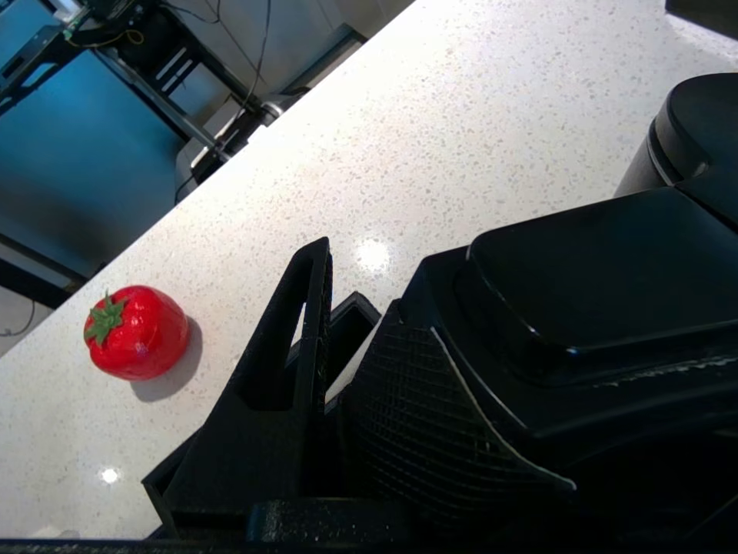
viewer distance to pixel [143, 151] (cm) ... 166.0
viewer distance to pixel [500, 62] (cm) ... 44.8
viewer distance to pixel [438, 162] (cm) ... 42.5
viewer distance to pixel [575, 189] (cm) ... 37.2
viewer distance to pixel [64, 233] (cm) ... 168.3
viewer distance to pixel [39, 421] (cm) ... 45.8
